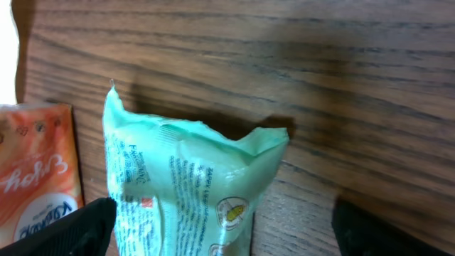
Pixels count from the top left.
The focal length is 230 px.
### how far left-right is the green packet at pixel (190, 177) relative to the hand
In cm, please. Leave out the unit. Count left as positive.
+1.2

